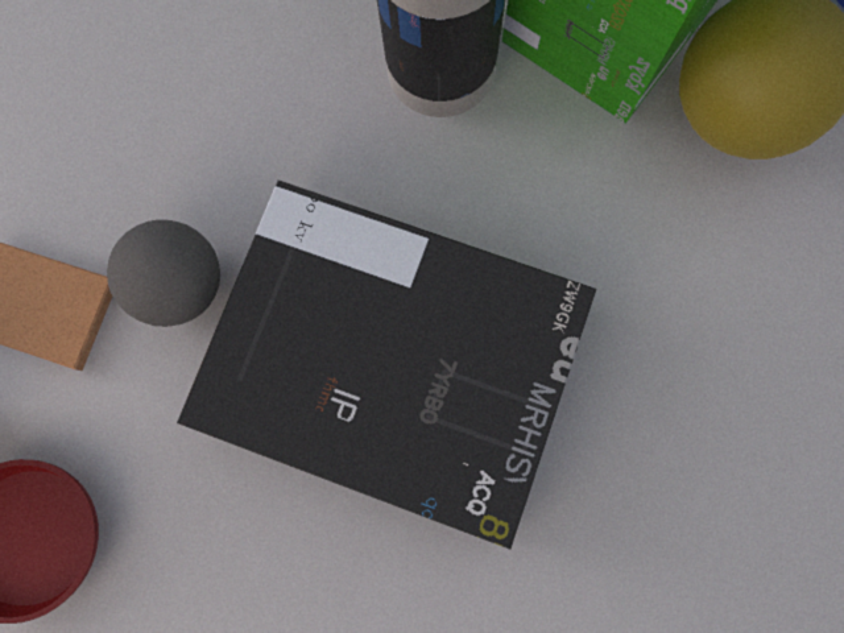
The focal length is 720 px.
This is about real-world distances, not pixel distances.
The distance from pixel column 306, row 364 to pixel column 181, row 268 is 2.3 inches.
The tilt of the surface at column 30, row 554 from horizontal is 0 degrees.
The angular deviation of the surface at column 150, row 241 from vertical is 69 degrees.
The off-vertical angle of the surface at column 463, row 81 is 0 degrees.
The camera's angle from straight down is 10 degrees.
